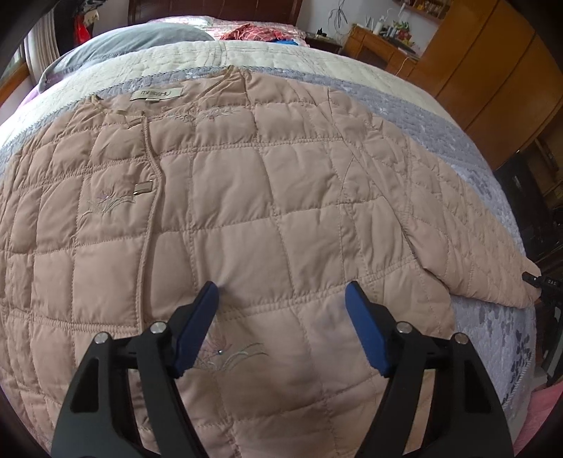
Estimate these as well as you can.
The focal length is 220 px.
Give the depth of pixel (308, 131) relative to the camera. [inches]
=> 6.6 in.
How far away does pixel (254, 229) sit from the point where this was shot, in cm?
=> 12.7 cm.
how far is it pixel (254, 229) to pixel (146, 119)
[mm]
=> 149 mm.
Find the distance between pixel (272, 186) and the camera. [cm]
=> 13.9 cm.
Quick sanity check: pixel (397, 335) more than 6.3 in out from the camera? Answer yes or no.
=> No.
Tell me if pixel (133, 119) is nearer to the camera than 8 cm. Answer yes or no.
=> No.
